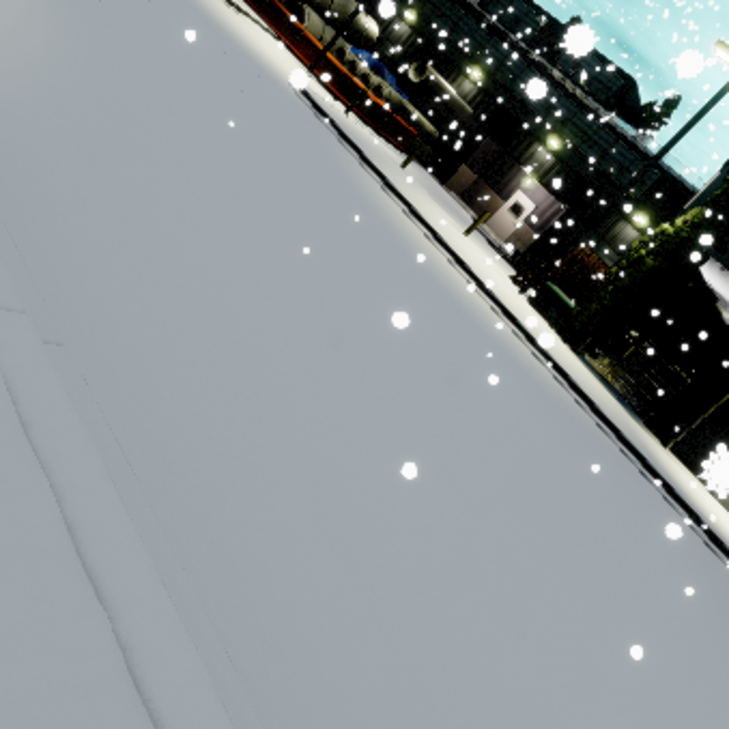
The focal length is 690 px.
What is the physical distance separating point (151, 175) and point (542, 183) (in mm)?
27359

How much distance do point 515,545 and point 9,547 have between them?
5807mm

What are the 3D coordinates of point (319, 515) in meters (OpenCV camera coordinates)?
(-0.34, 1.16, 5.47)

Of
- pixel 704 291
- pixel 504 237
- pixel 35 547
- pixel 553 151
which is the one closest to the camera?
pixel 35 547

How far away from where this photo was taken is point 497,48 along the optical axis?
34.9 m

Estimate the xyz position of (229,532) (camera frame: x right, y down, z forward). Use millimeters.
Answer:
(-873, 1079, 4592)

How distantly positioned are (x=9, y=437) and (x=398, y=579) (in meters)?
3.19

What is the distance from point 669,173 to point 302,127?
19.2 m

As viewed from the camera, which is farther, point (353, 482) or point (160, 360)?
point (353, 482)

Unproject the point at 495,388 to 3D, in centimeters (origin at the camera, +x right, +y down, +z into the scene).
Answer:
(240, 40, 1245)

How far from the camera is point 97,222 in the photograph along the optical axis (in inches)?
254

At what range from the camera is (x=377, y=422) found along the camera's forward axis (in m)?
7.56

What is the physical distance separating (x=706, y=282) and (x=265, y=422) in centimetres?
2837

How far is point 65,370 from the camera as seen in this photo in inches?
177

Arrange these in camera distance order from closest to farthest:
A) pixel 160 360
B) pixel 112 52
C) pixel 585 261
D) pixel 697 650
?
1. pixel 160 360
2. pixel 697 650
3. pixel 112 52
4. pixel 585 261

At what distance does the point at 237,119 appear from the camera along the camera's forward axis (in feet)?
45.3

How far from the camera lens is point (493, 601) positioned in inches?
254

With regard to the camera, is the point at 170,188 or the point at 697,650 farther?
the point at 697,650

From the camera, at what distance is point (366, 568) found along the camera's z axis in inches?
212

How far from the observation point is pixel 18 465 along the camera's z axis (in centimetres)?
345

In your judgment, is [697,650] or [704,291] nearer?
[697,650]

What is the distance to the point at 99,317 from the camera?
210 inches

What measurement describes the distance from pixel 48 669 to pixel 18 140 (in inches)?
210
